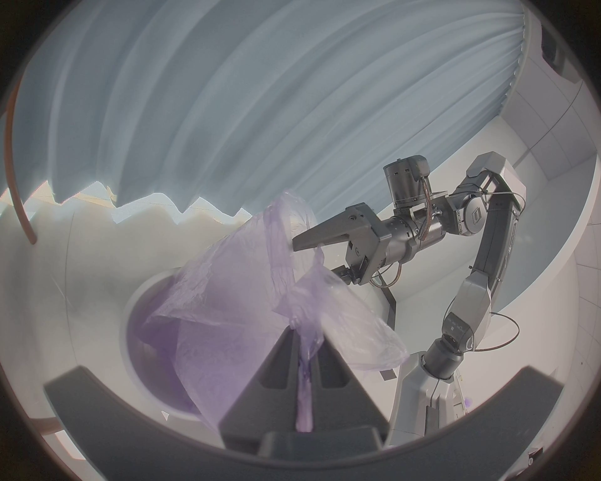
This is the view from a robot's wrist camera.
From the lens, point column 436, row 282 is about 1459 mm away.
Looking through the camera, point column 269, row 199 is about 754 mm away.
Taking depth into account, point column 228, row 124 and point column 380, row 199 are 1394 mm apart.
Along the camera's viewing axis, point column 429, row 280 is 1507 mm out.
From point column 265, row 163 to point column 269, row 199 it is 233 mm.
